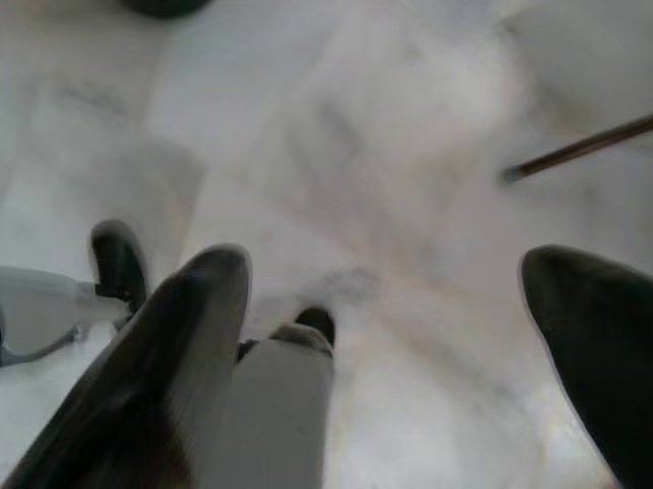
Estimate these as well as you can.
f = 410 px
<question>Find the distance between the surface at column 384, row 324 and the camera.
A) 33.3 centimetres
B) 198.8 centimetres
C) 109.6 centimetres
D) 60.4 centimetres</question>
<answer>D</answer>
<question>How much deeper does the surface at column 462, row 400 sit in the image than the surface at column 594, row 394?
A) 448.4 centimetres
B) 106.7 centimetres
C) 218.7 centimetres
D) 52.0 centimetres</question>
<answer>D</answer>
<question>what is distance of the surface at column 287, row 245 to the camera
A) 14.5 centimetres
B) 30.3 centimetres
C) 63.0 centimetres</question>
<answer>C</answer>
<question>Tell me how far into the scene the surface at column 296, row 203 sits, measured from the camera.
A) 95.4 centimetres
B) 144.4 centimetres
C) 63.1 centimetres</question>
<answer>C</answer>
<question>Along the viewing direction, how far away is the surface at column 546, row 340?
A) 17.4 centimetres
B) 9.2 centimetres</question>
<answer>B</answer>
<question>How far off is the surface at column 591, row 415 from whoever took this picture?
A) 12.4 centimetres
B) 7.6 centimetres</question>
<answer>B</answer>
